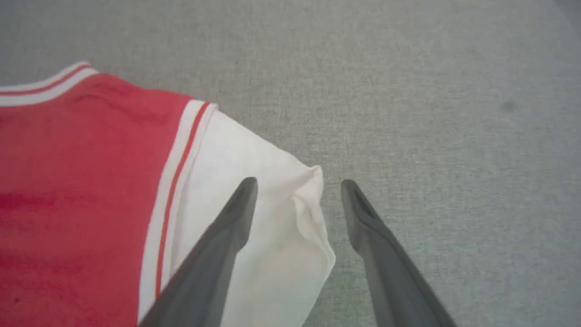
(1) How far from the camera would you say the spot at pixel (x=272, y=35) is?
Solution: 16.8 cm
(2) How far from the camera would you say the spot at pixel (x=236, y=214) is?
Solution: 8.6 cm
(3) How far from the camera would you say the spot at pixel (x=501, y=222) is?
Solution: 15.0 cm
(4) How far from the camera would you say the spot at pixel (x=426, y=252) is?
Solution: 14.1 cm
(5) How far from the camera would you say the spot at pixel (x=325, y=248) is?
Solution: 13.6 cm
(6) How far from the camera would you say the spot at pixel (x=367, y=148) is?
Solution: 15.4 cm
